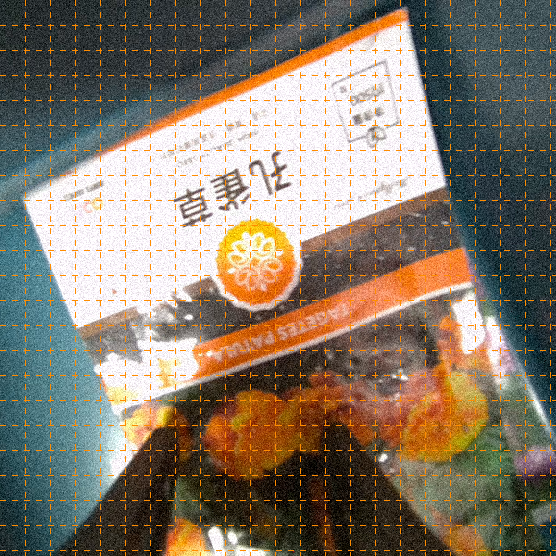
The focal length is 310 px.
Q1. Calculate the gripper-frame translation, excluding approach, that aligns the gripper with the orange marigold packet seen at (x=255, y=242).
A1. right 2 mm, up 55 mm

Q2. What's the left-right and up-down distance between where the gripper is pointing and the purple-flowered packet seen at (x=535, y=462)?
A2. right 89 mm, down 3 mm

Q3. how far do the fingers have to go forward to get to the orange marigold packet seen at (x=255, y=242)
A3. 22 mm

